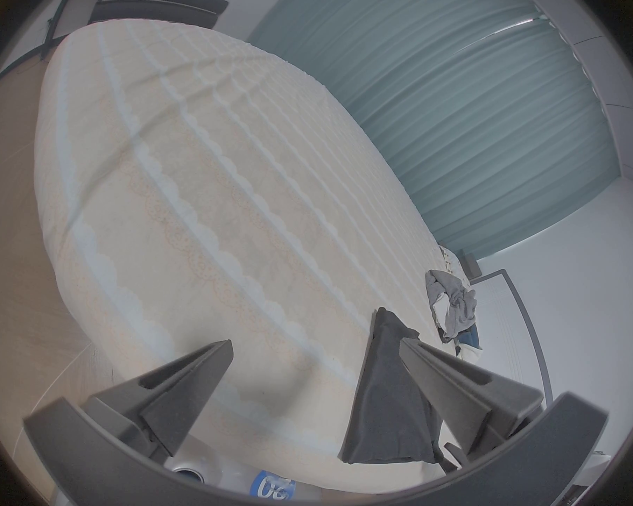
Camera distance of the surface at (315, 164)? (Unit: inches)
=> about 12.8 inches
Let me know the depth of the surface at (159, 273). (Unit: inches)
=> about 3.9 inches
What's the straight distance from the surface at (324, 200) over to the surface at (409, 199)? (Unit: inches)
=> about 43.3 inches
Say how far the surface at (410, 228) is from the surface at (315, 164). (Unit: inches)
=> about 22.5 inches
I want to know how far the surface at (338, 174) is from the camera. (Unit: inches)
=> about 14.9 inches
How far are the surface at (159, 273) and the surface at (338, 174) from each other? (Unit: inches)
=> about 14.6 inches
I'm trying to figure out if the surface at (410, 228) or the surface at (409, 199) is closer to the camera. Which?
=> the surface at (410, 228)
